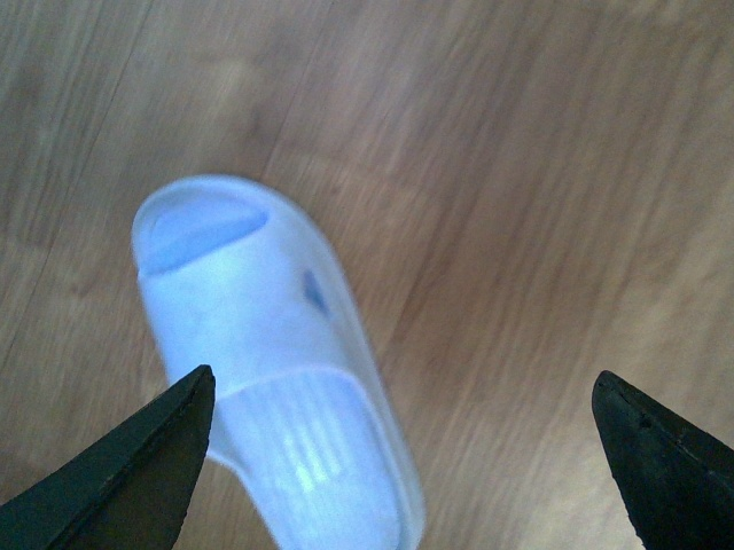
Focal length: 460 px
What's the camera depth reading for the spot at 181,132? 263 mm.
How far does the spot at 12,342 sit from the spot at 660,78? 398 mm.
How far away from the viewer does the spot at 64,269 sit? 261 mm.
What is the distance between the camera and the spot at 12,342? 262 mm.
